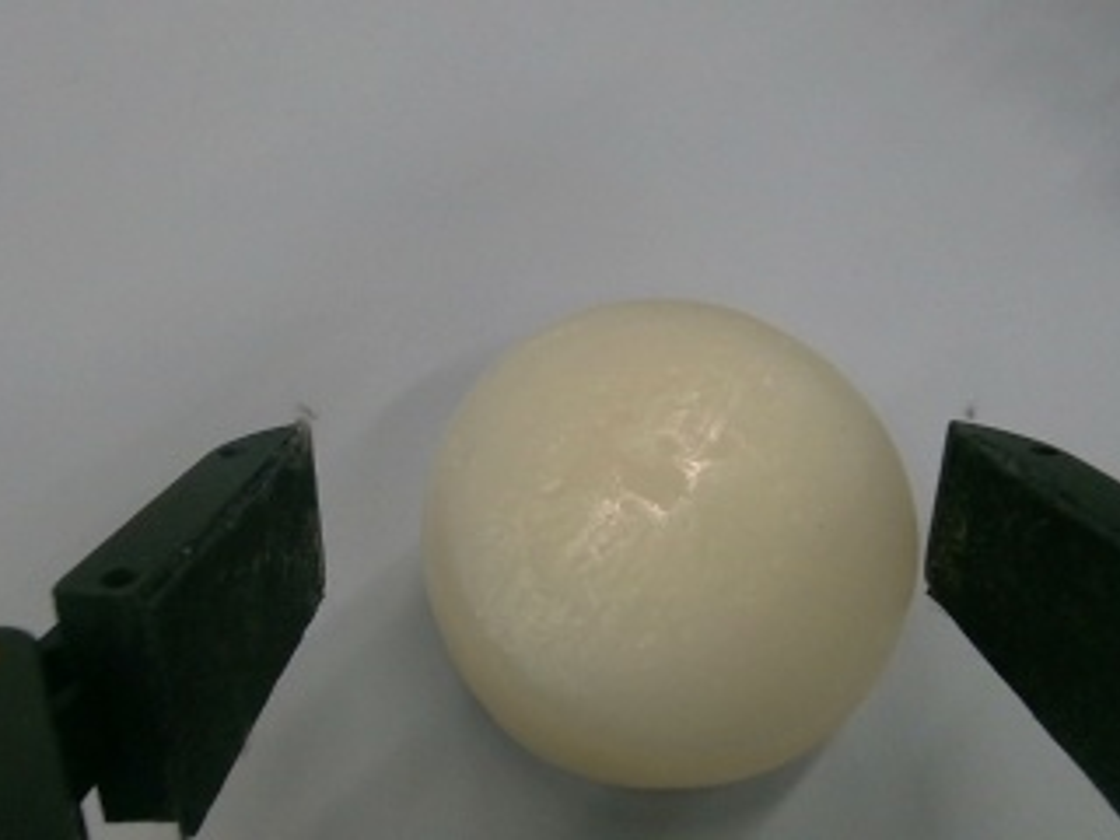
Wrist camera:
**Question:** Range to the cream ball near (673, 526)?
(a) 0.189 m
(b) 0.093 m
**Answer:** (b) 0.093 m

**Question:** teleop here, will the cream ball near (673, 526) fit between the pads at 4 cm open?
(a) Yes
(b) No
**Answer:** (b) No

